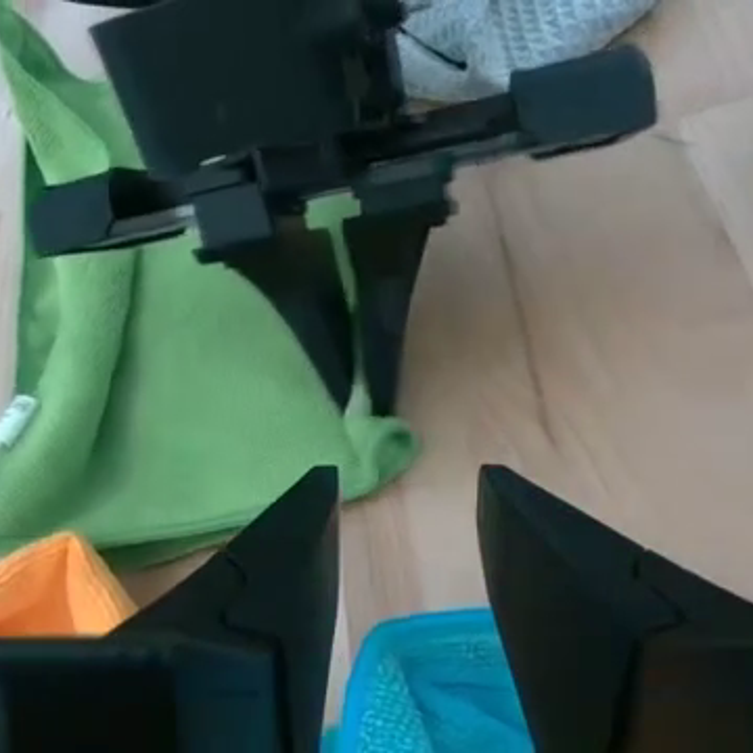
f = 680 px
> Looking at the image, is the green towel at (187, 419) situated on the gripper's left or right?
Hmm, left.
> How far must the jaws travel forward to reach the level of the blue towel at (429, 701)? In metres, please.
Still 0.032 m.
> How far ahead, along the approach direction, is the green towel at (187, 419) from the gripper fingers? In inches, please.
5.2 in in the pointing direction.
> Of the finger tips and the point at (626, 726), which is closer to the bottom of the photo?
The point at (626, 726) is closer to the bottom edge than the finger tips.
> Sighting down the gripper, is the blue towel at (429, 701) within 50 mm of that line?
No.
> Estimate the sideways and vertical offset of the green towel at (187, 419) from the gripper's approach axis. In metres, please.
Go 0.070 m to the left and 0.042 m down.
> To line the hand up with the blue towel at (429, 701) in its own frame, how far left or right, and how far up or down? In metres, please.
To center the blue towel at (429, 701) on the tool axis, the gripper moves 0.010 m to the right and 0.074 m down.
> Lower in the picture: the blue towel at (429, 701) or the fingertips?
The blue towel at (429, 701) is lower in the picture.
